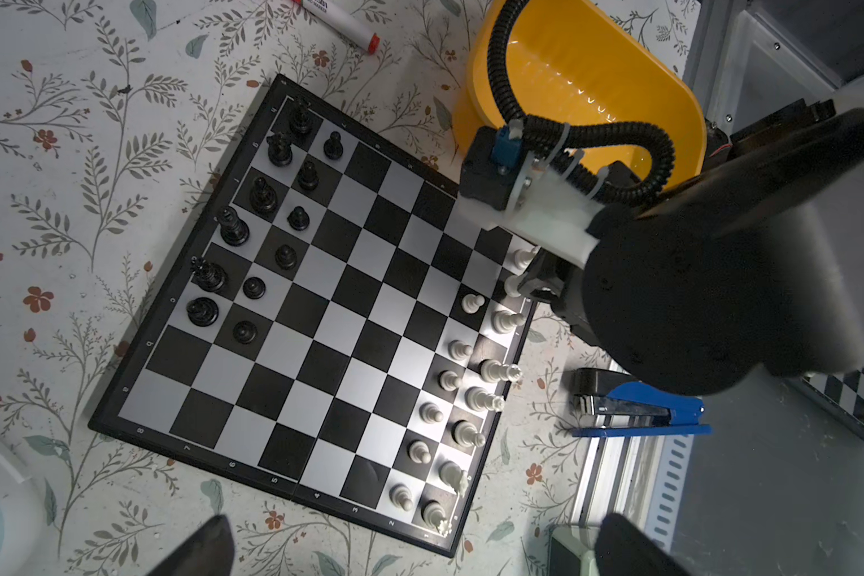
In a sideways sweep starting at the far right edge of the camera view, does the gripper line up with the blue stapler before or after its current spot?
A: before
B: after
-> A
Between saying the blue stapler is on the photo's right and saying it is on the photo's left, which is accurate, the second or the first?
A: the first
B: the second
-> A
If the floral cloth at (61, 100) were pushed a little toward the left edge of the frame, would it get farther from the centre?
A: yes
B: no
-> A
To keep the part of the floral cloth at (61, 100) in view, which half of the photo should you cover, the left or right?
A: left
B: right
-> B
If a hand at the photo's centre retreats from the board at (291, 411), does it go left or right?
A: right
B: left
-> A
